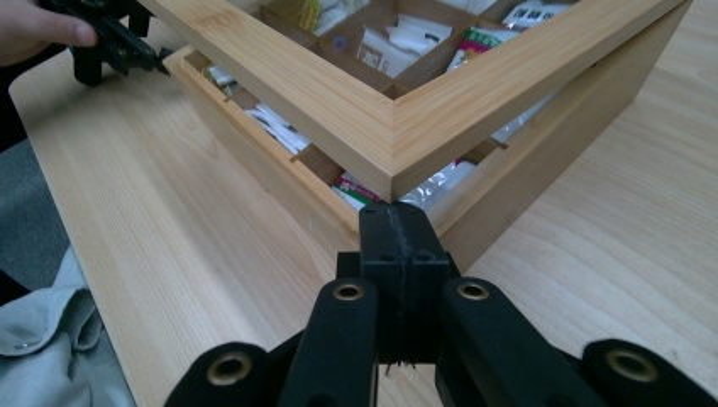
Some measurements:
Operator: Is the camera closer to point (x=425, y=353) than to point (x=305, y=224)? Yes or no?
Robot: yes
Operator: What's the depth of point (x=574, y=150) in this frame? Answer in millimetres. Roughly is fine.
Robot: 220 mm
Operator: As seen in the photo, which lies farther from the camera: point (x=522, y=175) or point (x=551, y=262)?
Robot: point (x=551, y=262)
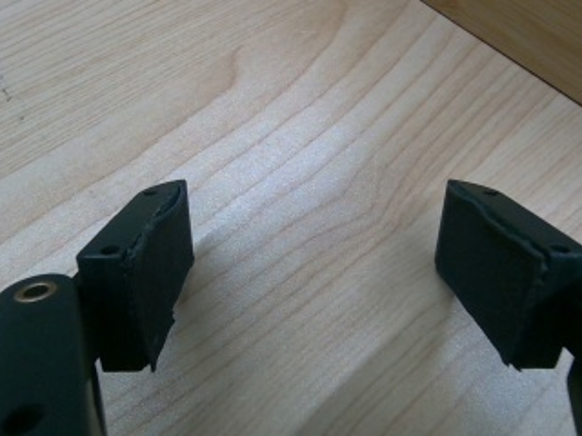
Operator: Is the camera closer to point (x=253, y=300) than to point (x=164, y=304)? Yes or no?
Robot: no
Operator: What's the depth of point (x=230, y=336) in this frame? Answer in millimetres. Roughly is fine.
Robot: 96 mm
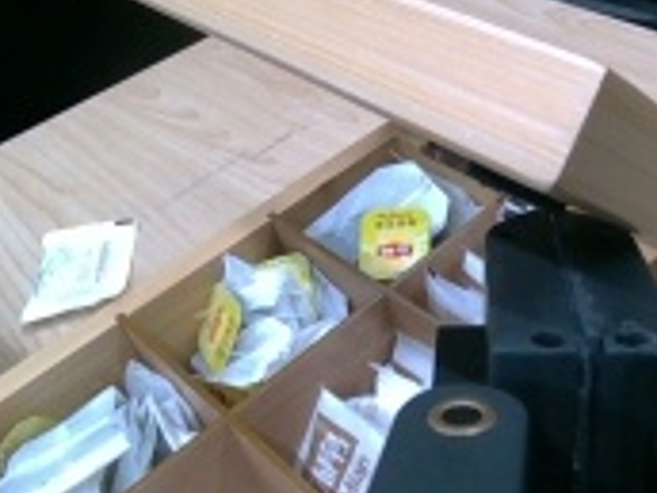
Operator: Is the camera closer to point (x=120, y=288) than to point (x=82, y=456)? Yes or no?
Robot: no
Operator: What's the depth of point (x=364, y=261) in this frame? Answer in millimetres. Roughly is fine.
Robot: 337 mm
